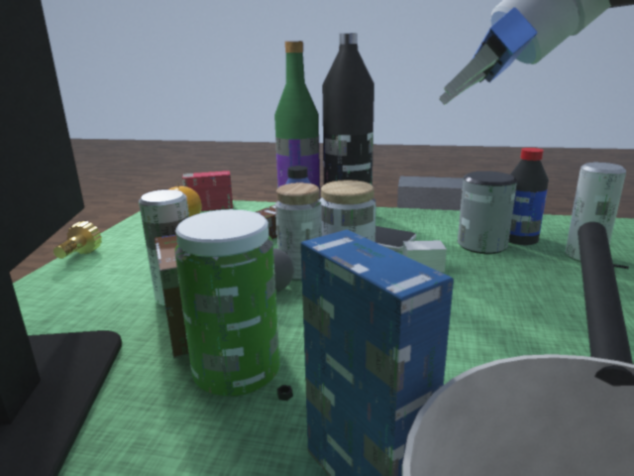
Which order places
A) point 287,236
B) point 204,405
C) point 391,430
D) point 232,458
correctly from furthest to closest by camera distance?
1. point 287,236
2. point 204,405
3. point 232,458
4. point 391,430

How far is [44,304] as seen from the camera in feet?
1.911

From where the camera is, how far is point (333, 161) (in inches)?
31.57

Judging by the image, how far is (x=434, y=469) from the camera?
26.6 centimetres

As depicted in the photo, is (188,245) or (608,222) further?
(608,222)

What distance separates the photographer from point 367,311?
252 mm

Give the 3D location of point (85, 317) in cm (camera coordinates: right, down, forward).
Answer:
(-27.1, 9.4, 55.2)

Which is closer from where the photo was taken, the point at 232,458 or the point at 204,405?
the point at 232,458

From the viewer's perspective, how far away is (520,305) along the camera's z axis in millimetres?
557

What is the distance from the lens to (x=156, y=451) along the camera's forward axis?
36.3cm

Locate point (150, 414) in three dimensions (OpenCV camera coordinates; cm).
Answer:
(-14.3, 15.0, 40.2)

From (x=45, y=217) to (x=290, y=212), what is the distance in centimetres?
27.4

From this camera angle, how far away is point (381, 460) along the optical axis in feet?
0.898

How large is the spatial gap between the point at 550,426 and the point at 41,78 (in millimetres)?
581

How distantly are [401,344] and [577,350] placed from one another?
1.077 ft

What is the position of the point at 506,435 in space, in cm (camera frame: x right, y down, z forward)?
(11.8, 12.3, 29.4)

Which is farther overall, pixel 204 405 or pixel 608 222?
pixel 608 222

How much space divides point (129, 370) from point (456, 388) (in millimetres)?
330

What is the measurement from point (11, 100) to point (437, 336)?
45.4 centimetres

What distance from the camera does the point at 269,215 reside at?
75.9 cm

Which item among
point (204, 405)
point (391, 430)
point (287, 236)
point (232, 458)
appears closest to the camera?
point (391, 430)

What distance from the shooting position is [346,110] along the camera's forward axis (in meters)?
0.763

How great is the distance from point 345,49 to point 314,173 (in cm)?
20.6
